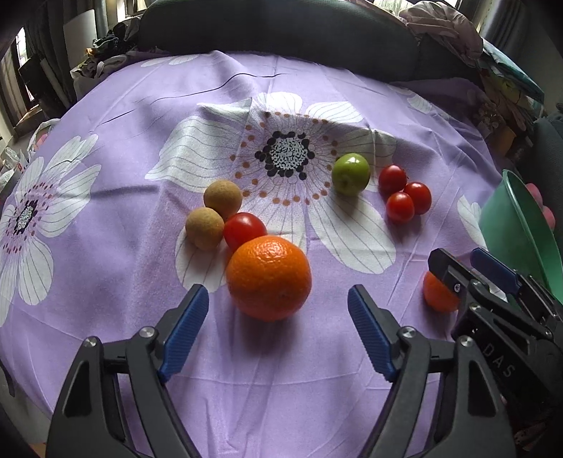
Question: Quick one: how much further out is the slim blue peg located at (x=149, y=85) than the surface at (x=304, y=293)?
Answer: I can't tell, because I don't see any slim blue peg.

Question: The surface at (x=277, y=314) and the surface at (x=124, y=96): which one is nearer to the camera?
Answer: The surface at (x=277, y=314).

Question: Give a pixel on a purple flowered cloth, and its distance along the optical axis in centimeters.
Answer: (x=316, y=85), 28.2 centimeters

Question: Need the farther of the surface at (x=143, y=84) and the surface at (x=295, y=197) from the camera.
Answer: The surface at (x=143, y=84).

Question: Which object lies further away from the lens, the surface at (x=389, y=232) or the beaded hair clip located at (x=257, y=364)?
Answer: There isn't a beaded hair clip in this view.

